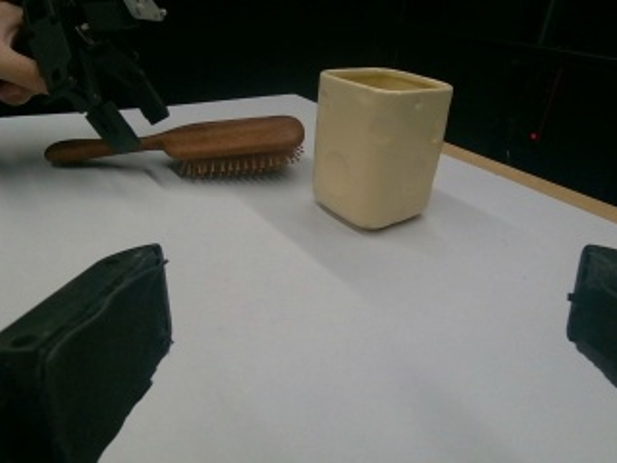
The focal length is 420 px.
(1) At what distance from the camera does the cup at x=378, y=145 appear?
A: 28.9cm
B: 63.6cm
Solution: A
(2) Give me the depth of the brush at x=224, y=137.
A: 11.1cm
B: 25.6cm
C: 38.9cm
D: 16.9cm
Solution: C
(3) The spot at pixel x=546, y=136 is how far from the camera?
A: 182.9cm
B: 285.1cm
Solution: A
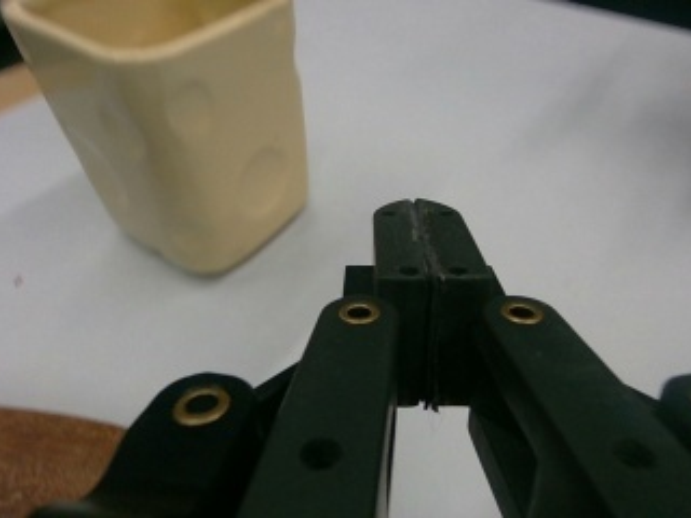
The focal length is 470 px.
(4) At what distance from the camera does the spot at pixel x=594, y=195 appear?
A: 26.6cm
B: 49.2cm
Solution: A
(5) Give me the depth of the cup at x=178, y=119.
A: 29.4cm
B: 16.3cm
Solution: B
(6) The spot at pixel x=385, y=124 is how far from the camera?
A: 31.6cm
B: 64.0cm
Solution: A
